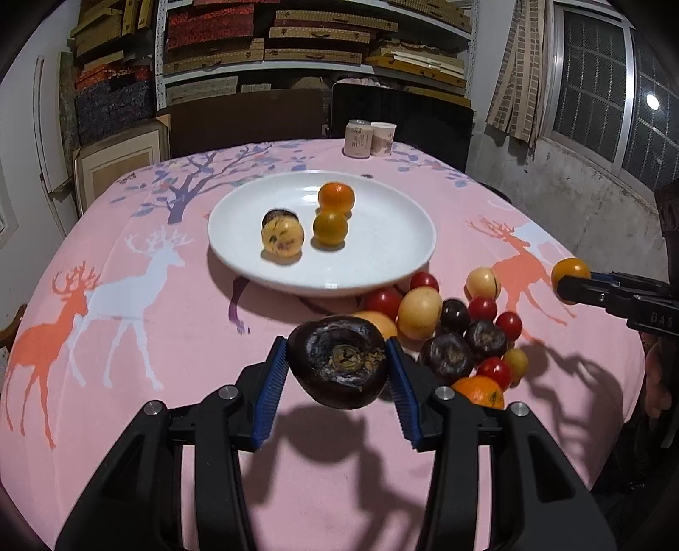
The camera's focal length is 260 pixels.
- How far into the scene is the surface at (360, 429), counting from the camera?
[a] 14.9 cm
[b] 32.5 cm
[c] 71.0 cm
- a
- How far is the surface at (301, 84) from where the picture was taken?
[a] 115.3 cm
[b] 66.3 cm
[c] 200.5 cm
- a
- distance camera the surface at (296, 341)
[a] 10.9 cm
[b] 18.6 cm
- a
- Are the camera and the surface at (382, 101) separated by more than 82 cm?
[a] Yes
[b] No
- a
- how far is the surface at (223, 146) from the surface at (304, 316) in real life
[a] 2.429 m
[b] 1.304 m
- b
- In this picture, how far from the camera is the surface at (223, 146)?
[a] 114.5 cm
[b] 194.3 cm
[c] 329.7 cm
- a
